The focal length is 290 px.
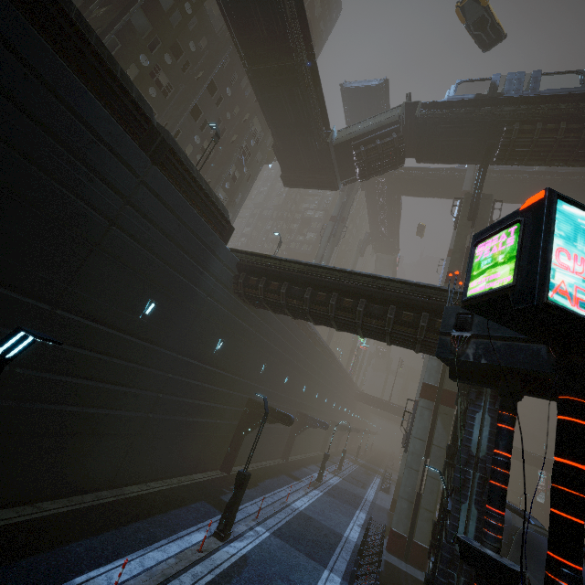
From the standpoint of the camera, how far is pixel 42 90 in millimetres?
7625

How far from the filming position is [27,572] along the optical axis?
7.21 m

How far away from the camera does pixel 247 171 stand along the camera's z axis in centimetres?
3109

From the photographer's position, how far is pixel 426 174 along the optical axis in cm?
4266

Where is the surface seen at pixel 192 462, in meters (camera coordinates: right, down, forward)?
(-5.85, 9.97, 17.11)

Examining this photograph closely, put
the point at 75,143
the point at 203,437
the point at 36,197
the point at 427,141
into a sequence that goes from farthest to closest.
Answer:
the point at 427,141, the point at 203,437, the point at 75,143, the point at 36,197

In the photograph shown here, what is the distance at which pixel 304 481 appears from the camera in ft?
83.0

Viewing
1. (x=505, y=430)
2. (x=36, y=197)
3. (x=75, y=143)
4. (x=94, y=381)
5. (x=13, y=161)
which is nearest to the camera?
(x=505, y=430)

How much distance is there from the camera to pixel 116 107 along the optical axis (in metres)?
9.70

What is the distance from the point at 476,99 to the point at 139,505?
3159 cm

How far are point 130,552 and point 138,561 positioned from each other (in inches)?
17.9

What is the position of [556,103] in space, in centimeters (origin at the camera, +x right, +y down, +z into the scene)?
(1782, -1276, 1977)

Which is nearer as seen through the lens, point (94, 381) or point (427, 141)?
point (94, 381)

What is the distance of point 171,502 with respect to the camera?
518 inches

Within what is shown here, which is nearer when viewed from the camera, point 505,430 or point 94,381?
point 505,430

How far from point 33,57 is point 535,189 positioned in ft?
163

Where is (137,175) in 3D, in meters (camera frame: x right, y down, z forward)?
(-5.51, -4.18, 10.41)

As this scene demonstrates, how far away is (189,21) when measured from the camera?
70.9 feet

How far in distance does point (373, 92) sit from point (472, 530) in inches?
1588

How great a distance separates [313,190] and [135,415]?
223 feet

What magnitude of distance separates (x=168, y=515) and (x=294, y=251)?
55.6 m

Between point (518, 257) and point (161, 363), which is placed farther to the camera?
point (161, 363)

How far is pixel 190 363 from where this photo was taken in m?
14.9
